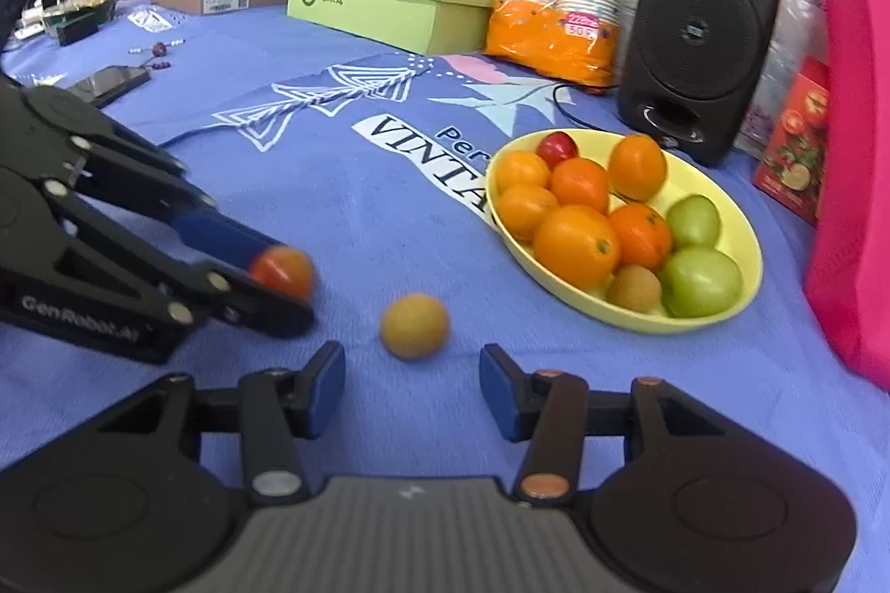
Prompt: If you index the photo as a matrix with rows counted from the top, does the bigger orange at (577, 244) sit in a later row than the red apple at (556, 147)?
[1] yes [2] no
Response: [1] yes

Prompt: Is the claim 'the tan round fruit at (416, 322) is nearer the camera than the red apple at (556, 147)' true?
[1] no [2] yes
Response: [2] yes

